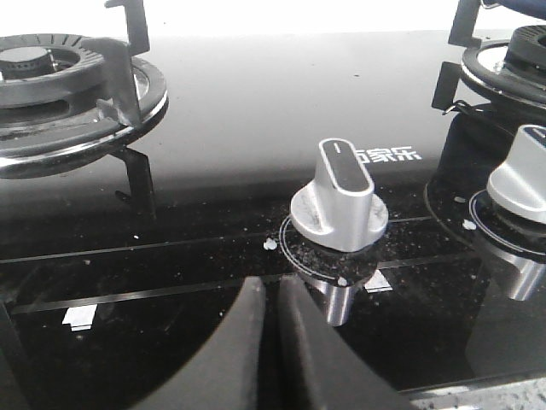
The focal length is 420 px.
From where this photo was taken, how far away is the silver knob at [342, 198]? About 16.2 cm
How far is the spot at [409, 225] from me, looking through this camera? About 20.6 cm
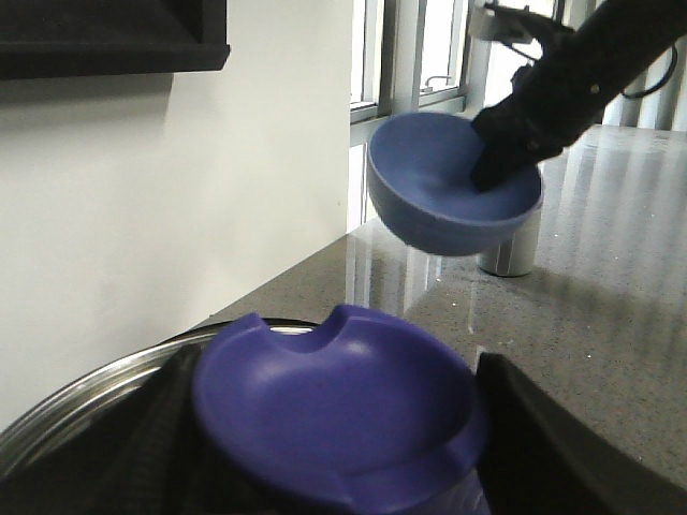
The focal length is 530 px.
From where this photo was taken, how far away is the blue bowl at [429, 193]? About 46.6 cm
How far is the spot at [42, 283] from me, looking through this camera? About 45.3 cm
